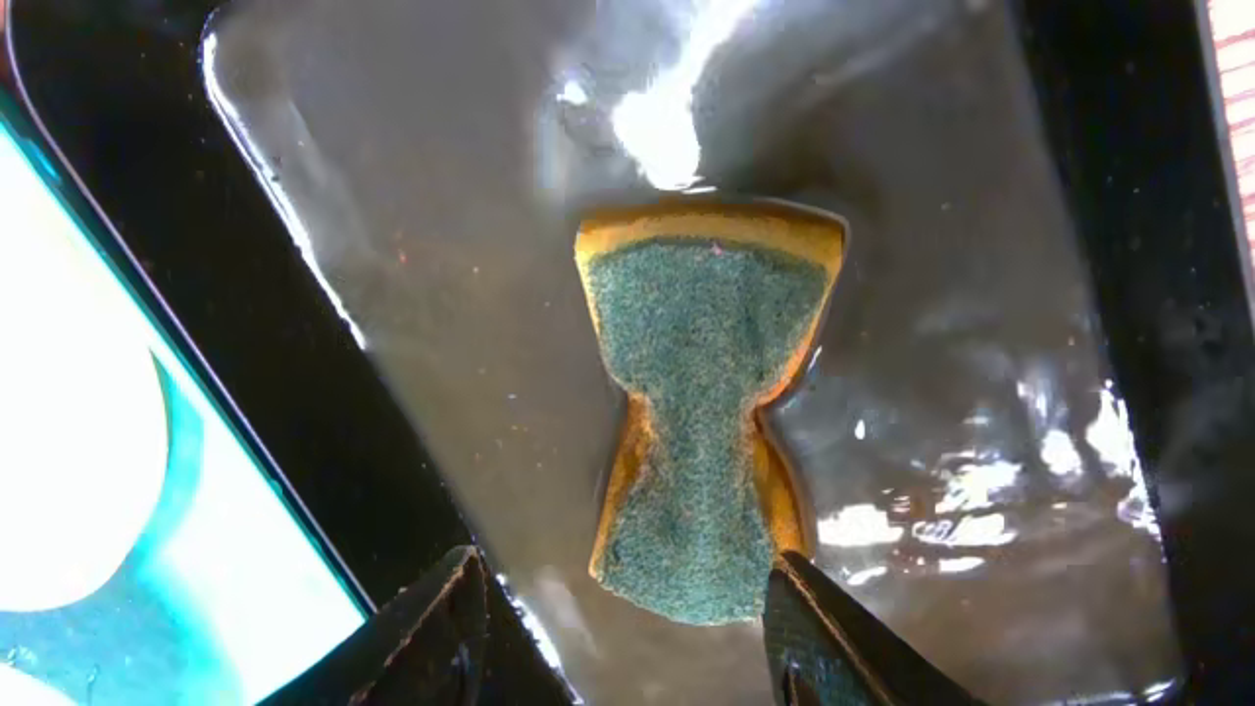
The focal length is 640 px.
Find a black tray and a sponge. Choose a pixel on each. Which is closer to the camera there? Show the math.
Black tray: pixel (393, 410), depth ≈ 17.8 cm
Sponge: pixel (710, 401), depth ≈ 12.8 cm
Depths: 12.8 < 17.8
Closer: sponge
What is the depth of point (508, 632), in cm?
19.6
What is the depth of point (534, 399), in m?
0.17
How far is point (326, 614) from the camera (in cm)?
22.4
